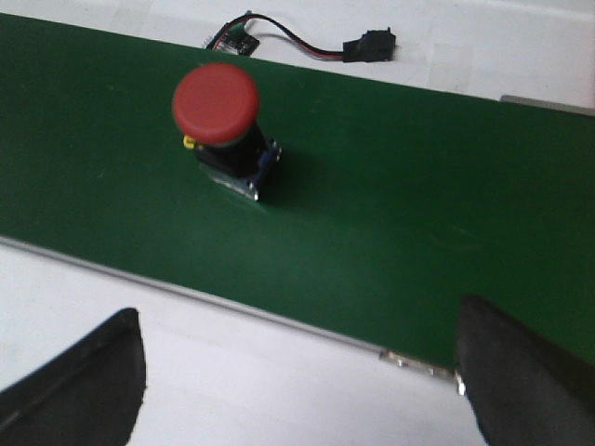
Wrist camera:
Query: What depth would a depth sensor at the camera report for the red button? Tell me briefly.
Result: About 7.4 inches.
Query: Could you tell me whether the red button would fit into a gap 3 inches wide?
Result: yes
